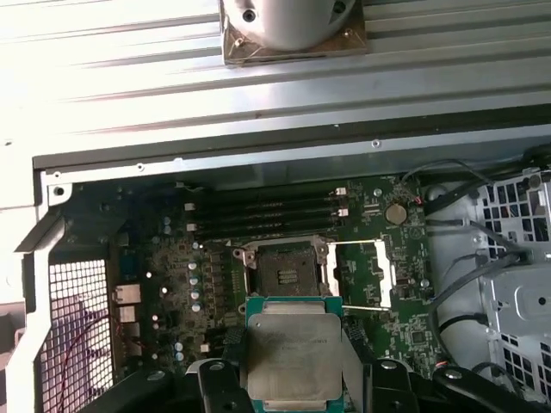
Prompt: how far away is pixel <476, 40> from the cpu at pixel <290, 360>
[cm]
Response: ~40.2 cm

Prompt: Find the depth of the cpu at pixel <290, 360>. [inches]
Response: ~6.1 in

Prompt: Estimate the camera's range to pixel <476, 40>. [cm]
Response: ~37.4 cm

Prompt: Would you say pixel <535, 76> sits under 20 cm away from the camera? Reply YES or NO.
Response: NO

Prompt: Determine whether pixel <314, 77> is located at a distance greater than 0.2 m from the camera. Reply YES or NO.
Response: YES

